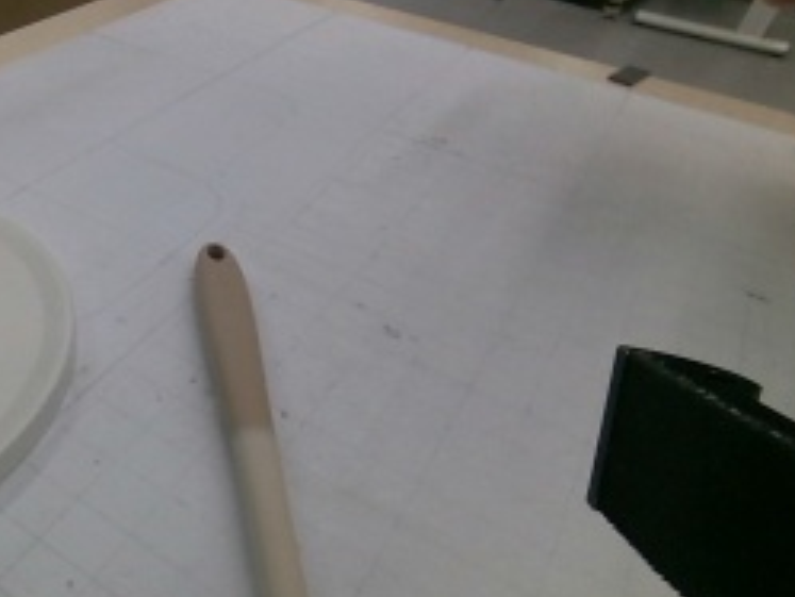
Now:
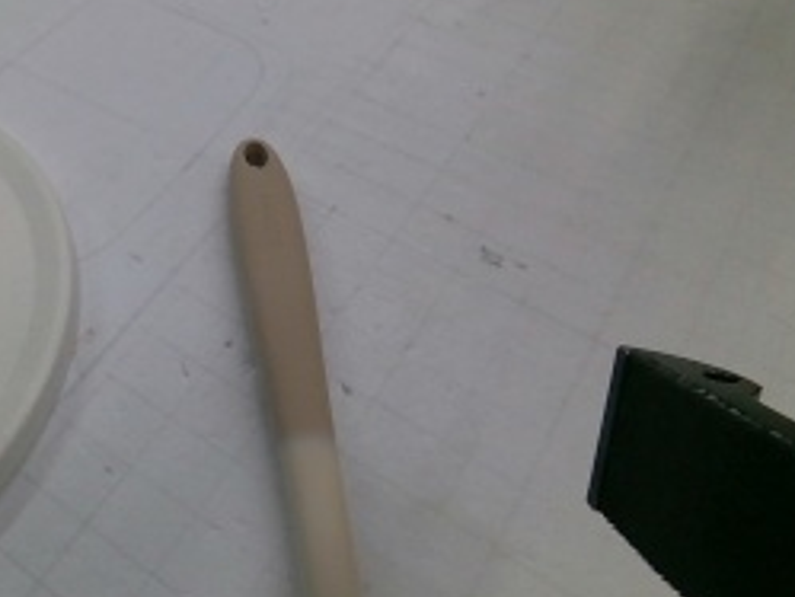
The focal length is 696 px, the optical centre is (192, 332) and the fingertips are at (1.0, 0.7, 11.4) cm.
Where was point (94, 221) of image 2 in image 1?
[89, 295]
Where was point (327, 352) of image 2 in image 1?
[269, 389]
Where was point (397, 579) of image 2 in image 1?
[324, 542]
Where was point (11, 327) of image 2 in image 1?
[22, 358]
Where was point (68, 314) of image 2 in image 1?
[68, 354]
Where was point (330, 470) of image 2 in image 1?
[273, 466]
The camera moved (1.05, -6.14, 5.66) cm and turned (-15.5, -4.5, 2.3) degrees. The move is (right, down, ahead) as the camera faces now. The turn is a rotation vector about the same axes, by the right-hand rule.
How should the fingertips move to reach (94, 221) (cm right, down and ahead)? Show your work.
In image 1: (89, 295)
Lens distortion: small
Without the rotation = (89, 295) rotated by (15.5, 4.5, -2.3) degrees = (135, 103)
Disparity in y = 103 - 221 = -118 px
Pixels from centre = 103 - 332 = -229 px
Depth = (focal length * move down - pixels from centre * move ahead) / disparity = (696 * (-6.14) - (-229) * 5.66) / (-118) = (-4273.44 - (-1296.14)) / (-118) = -2977.3 / (-118) = 25.2 cm
Right of the camera = (x - centre x) * depth / focal length = (94 - 192) * 25.2 / 696 = -3.5 cm
Down from the camera = (y - centre y) * depth / focal length = (221 - 332) * 25.2 / 696 = -4.0 cm
From the fingertips = (right, down, depth) - fingertips = (-3.5, -4.0, 25.2) - (1.0, 0.7, 11.4) = (-4.5, -4.7, 13.8) cm
Between the fingers? no
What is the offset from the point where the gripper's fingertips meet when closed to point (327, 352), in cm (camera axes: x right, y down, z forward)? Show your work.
In image 1: (269, 389)
Lens distortion: small
Without the rotation = (269, 389) rotated by (15.5, 4.5, -2.3) degrees = (325, 194)
Disparity in y = 194 - 352 = -158 px
Pixels from centre = 194 - 332 = -138 px
Depth = (focal length * move down - pixels from centre * move ahead) / disparity = (696 * (-6.14) - (-138) * 5.66) / (-158) = (-4273.44 - (-781.08)) / (-158) = -3492.36 / (-158) = 22.1 cm
Right of the camera = (x - centre x) * depth / focal length = (327 - 192) * 22.1 / 696 = 4.3 cm
Down from the camera = (y - centre y) * depth / focal length = (352 - 332) * 22.1 / 696 = 0.6 cm
From the fingertips = (right, down, depth) - fingertips = (4.3, 0.6, 22.1) - (1.0, 0.7, 11.4) = (3.3, -0.1, 10.7) cm
Between the fingers? no
